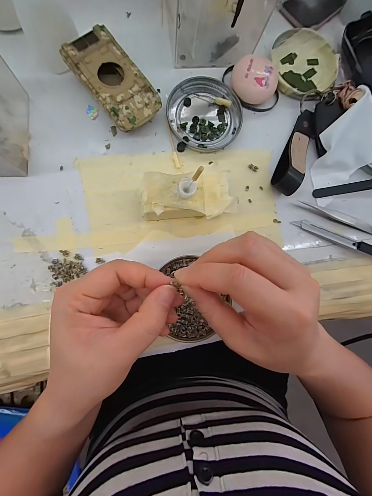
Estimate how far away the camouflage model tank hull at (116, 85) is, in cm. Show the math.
Edge pixels: (79, 37), (147, 122)
True size ≈ 10.8 cm
Apparent size = √((147 − 79)² + (122 − 37)²) = 109 px
Focal length ≈ 220 px
Depth = focal length × true size ÷ apparent size = 220 × 10.8 ÷ 109 = 21.8 cm
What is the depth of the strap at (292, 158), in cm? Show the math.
Edge pixels: (313, 113), (279, 192)
True size ≈ 9.0 cm
Apparent size = √((313 − 279)² + (192 − 113)²) = 86 px
Depth = focal length × true size ÷ apparent size = 220 × 9.0 ÷ 86 = 23.0 cm
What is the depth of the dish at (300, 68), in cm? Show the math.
Edge pixels: (301, 27), (301, 98)
True size ≈ 8.1 cm
Apparent size = 98 − 27 = 71 px
Depth = focal length × true size ÷ apparent size = 220 × 8.1 ÷ 71 = 25.1 cm
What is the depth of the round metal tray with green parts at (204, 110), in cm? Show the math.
Edge pixels: (166, 114), (242, 114)
True size ≈ 8.1 cm
Apparent size = 242 − 166 = 76 px
Depth = focal length × true size ÷ apparent size = 220 × 8.1 ÷ 76 = 23.4 cm
